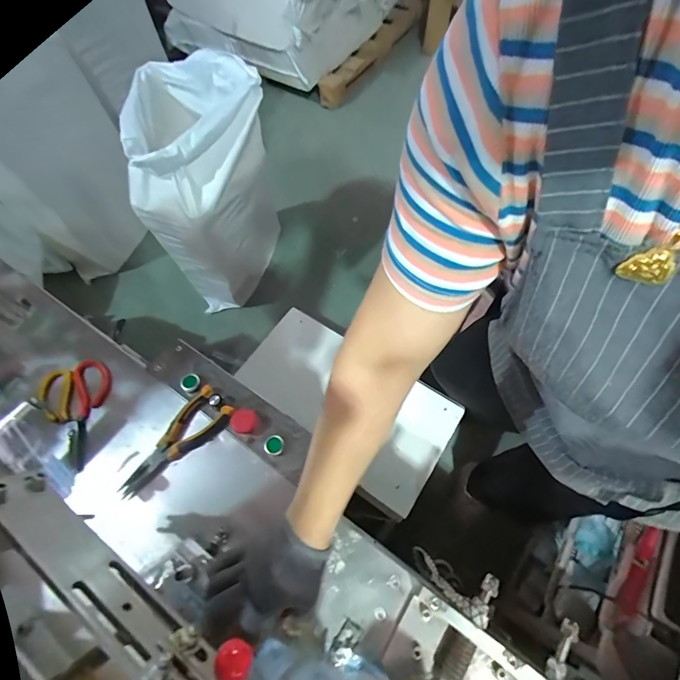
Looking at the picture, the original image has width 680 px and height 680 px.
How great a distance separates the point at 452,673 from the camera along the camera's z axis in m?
0.41

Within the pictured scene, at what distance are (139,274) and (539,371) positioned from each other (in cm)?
159.3

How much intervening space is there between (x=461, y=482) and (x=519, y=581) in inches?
10.91

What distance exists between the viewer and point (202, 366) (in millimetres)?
637

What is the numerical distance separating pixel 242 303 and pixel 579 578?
124.7cm

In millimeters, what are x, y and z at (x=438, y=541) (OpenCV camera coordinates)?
(283, 582, 1052)

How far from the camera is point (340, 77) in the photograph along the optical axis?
1864 mm

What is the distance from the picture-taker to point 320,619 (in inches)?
18.05

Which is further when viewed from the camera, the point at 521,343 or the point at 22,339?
the point at 22,339

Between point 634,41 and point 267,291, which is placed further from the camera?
point 267,291

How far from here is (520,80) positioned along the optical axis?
163 millimetres

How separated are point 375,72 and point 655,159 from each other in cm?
232.0

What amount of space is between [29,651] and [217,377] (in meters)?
0.40

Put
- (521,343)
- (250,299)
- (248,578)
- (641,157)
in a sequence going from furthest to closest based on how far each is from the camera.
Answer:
(250,299) > (248,578) > (521,343) > (641,157)

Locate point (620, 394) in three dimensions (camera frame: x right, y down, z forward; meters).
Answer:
(0.179, 0.035, 0.232)

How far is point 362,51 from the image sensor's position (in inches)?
75.15

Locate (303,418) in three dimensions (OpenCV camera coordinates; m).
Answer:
(-0.101, 0.216, 1.003)

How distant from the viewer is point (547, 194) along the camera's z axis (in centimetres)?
18.4

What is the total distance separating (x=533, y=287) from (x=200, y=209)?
3.116 ft

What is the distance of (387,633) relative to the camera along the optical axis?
1.478 ft

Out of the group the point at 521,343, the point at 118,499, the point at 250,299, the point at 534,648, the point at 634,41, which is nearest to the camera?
the point at 634,41

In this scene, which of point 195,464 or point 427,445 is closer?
point 195,464

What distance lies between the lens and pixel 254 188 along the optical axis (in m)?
1.22
